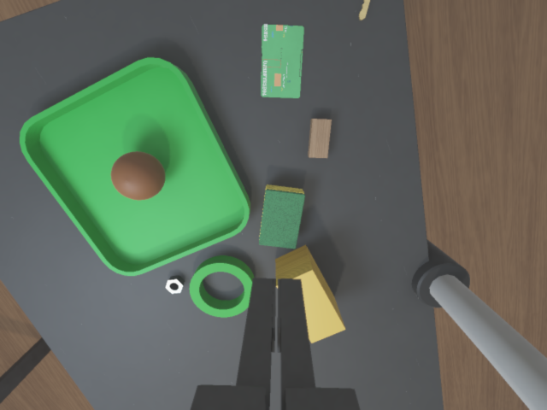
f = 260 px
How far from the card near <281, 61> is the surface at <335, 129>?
It comes to 5 inches.

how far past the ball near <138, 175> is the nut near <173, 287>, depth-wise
The gap is 5 inches.

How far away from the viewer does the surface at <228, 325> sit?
19 inches from the camera.

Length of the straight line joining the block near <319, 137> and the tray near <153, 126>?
9 inches

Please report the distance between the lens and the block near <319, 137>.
Approximately 14 inches.

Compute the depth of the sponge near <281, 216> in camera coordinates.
15 inches, roughly.

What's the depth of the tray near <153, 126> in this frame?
Its depth is about 15 inches.

